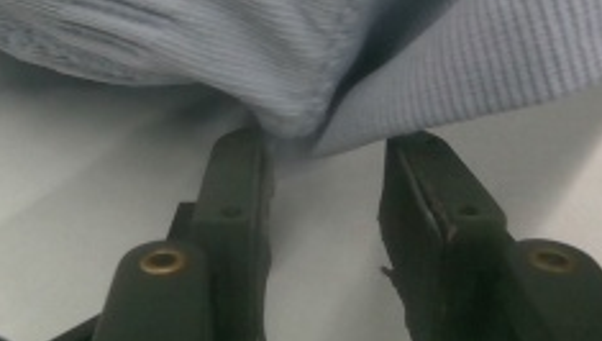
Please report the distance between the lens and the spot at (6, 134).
Roughly 12.2 cm.

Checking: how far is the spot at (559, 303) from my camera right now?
Roughly 6.5 cm.

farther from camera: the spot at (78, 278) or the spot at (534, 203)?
The spot at (534, 203).

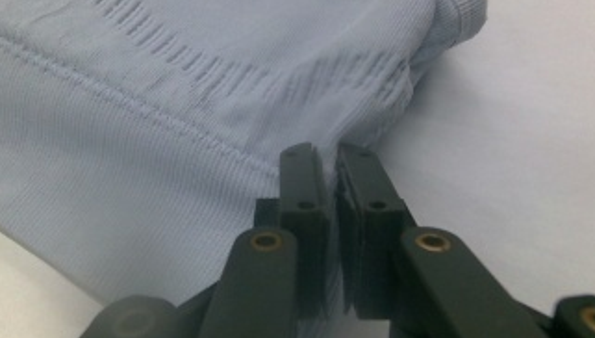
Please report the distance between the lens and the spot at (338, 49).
Roughly 12.1 cm.

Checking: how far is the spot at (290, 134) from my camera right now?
Roughly 10.9 cm.

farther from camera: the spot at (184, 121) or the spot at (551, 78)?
The spot at (551, 78).

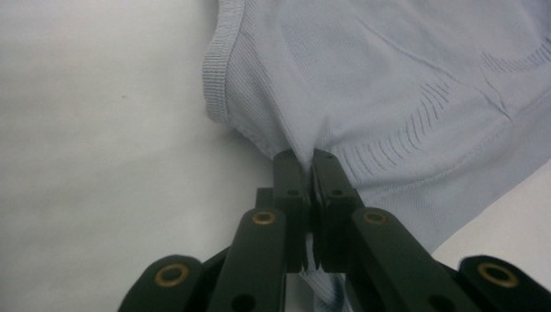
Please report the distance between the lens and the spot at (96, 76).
Roughly 13.8 cm.

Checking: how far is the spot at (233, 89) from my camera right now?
Roughly 9.9 cm.

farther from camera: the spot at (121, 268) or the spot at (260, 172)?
The spot at (260, 172).

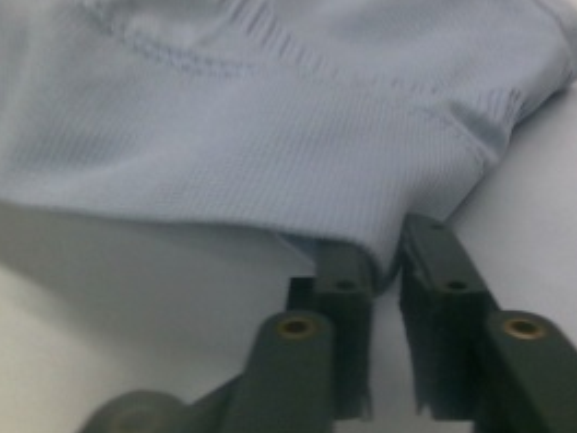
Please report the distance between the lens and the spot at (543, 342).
Roughly 6.3 cm.

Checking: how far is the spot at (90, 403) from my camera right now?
Roughly 12.3 cm.

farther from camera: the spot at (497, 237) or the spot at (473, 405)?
The spot at (497, 237).

